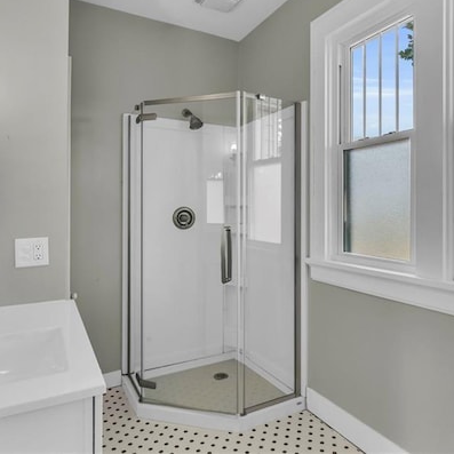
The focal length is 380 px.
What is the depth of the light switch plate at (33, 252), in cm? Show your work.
Edges: (14, 252), (49, 253)
Physical size ≈ 16.1 cm
Size in the image = sqrt((49 - 14)^2 + (253 - 252)^2) = 35 px
Distance from the camera = focal length * physical size / size in the image = 380 * 16.1 / 35 = 174.8 cm
